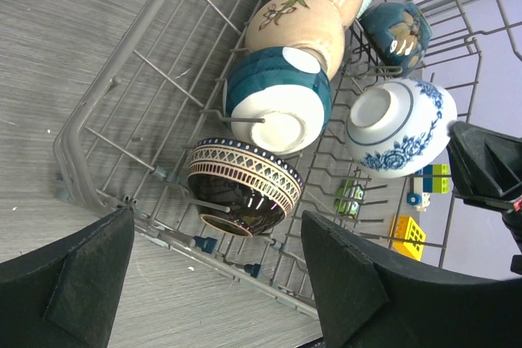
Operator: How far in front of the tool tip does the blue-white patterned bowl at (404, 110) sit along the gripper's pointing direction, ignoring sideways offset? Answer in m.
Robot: Around 0.163 m forward.
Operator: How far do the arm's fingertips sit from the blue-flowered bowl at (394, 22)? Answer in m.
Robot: Estimated at 0.438 m.
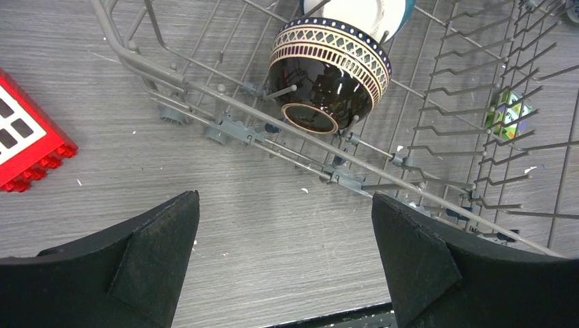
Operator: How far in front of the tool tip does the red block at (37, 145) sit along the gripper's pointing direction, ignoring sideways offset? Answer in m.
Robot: Around 0.092 m forward.
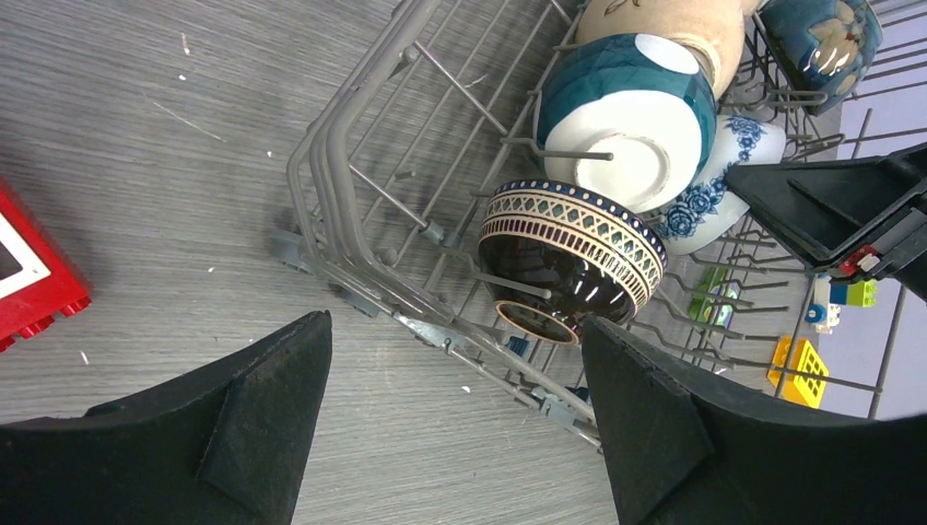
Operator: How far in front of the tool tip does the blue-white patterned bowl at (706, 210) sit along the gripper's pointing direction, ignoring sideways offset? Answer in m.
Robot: Around 0.147 m forward.
